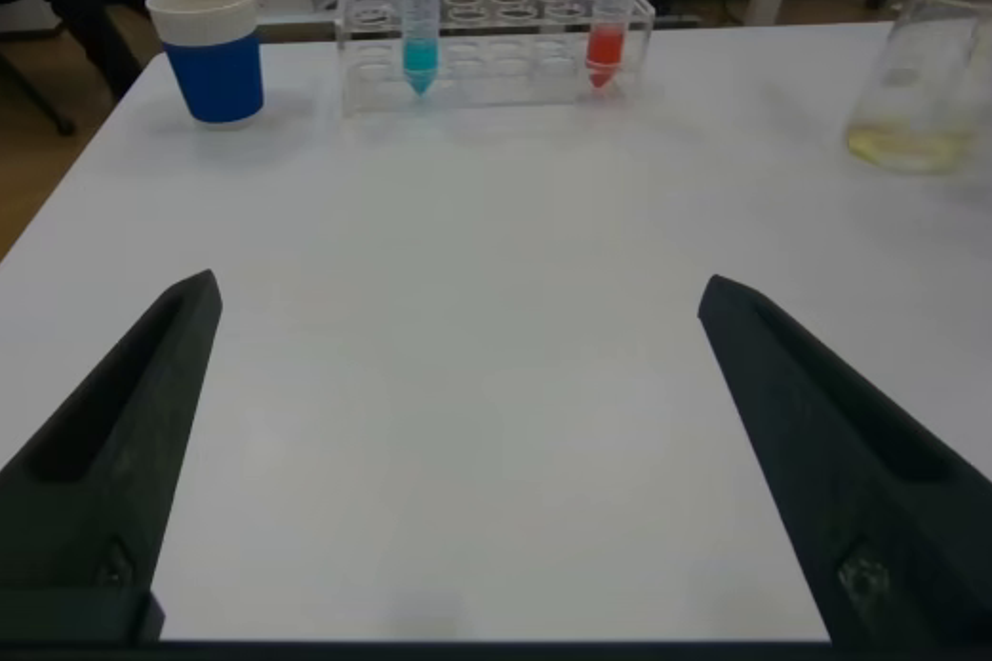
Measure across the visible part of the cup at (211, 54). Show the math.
True size: about 6.4 cm
Edges: (168, 57), (257, 51)
Apparent size = sqrt((257 - 168)^2 + (57 - 51)^2) = 89 px
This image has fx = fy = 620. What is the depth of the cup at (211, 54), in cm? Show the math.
Depth = focal length * true size / apparent size = 620 * 6.4 / 89 = 44.6 cm
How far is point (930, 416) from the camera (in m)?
0.279
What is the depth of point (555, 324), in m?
0.325
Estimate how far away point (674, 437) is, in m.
0.273
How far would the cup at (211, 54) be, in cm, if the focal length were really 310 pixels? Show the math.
Depth = focal length * true size / apparent size = 310 * 6.4 / 89 = 22.3 cm
